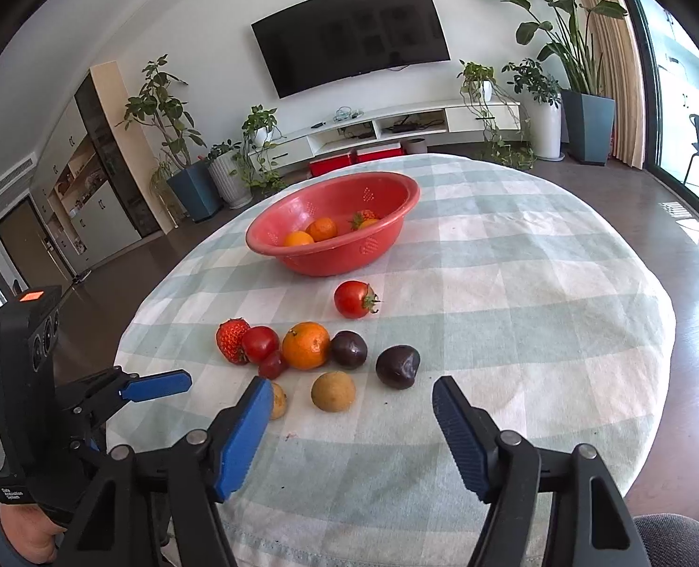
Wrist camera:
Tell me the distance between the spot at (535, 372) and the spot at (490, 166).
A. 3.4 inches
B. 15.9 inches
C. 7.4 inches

B

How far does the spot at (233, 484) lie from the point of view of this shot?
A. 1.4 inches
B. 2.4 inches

B

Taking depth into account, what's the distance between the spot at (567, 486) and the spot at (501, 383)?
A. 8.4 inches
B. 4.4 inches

B

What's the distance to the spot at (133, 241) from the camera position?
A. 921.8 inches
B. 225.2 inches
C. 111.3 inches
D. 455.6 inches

C

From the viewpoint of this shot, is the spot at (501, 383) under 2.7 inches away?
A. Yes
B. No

B

